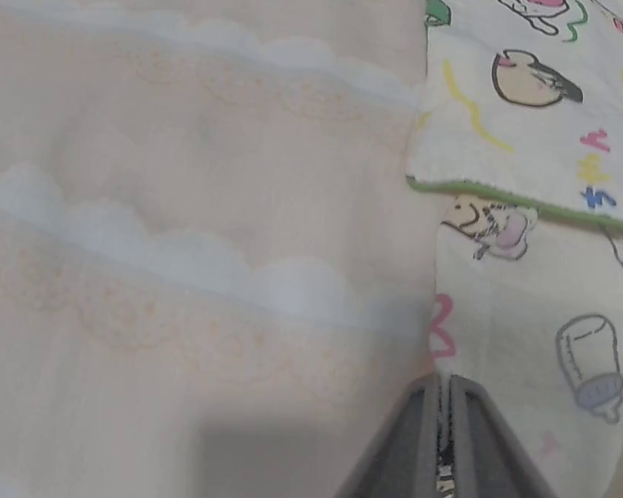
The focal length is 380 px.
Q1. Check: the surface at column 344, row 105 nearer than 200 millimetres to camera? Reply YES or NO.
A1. YES

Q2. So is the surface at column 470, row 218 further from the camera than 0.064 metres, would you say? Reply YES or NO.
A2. YES

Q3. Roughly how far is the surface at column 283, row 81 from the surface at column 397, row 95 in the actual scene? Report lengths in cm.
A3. 4.0 centimetres

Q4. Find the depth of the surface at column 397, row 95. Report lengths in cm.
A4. 12.5 centimetres

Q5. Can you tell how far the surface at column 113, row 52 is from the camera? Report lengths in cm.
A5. 13.0 centimetres

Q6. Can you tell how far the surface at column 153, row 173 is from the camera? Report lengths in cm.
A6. 11.4 centimetres

